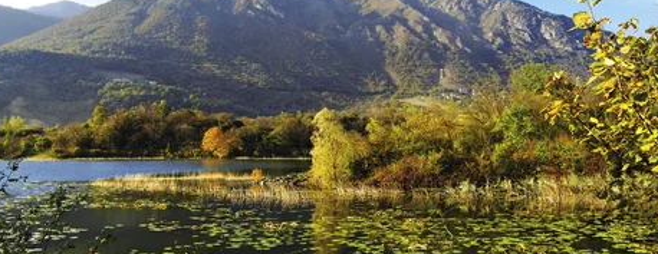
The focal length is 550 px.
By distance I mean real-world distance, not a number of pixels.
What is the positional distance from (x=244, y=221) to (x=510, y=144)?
16.2 metres

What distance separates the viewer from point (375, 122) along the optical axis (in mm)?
32665

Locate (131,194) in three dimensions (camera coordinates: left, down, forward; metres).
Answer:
(10.09, 3.46, 29.23)

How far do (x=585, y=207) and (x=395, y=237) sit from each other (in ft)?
34.0

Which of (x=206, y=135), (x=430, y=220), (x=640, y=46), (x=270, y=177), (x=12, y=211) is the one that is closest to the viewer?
(x=640, y=46)

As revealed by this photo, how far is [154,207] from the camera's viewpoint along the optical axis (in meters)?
23.5

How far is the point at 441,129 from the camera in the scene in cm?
3099

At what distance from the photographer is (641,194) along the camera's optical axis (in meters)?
4.20

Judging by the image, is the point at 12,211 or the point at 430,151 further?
the point at 430,151

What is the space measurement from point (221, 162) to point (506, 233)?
5373 centimetres

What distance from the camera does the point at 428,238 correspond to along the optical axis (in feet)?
48.4

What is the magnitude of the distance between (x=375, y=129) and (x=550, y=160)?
9961 millimetres

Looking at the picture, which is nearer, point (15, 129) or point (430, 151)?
point (430, 151)

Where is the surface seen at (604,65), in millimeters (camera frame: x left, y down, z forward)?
(-1881, -422, 3665)

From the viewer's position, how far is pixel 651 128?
3706 mm

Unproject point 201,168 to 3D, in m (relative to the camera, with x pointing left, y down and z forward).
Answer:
(11.73, 3.86, 52.39)

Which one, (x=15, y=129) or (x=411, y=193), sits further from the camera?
(x=15, y=129)

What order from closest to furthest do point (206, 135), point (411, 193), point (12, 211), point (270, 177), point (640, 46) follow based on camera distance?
point (640, 46) < point (12, 211) < point (411, 193) < point (270, 177) < point (206, 135)

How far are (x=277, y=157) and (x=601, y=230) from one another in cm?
6655

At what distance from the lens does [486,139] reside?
31.0 metres

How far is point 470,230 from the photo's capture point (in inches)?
640

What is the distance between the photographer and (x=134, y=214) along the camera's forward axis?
70.3 feet

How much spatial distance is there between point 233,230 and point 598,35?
14581 mm
